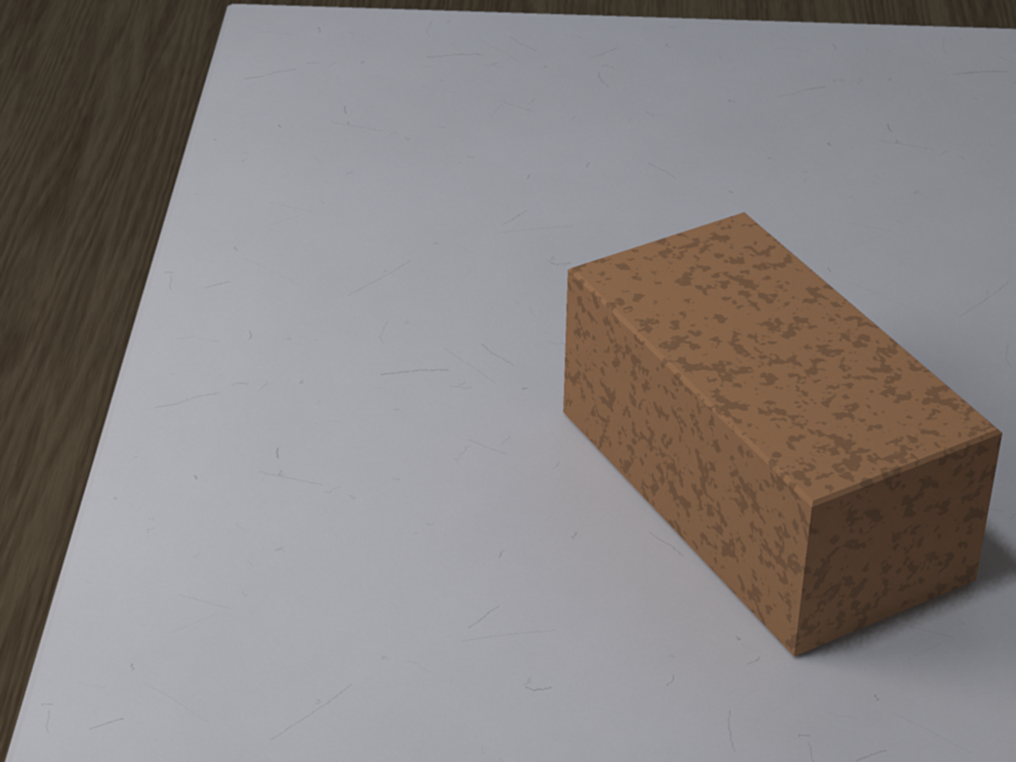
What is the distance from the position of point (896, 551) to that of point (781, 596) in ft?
0.085

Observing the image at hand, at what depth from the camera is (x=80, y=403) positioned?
6.169 ft

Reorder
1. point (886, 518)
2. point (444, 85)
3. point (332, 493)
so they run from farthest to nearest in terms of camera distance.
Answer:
point (444, 85) > point (332, 493) > point (886, 518)

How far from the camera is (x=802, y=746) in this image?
471mm

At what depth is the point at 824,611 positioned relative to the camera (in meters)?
0.487

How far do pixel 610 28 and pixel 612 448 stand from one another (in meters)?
0.208

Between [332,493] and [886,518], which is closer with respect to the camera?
[886,518]

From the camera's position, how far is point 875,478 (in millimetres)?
472

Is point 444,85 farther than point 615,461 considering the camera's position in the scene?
Yes

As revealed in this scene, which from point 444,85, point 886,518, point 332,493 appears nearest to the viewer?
point 886,518

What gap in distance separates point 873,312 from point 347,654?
0.583ft

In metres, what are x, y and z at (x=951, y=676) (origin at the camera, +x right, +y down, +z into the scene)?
(0.093, 0.062, 0.488)

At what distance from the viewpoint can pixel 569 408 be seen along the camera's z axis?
0.552 m

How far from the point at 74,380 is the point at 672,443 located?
1.448 meters

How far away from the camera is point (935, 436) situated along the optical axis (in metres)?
0.482

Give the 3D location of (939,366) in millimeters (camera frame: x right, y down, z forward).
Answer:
(106, -4, 573)

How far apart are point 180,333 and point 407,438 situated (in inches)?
2.79

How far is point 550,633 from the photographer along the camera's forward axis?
0.496m

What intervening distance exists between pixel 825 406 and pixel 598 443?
71mm

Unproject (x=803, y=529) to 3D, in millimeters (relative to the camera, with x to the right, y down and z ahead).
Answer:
(60, 30, 471)

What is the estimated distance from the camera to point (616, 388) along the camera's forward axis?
52.6cm

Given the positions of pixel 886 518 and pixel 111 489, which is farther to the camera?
pixel 111 489

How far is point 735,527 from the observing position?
19.54 inches
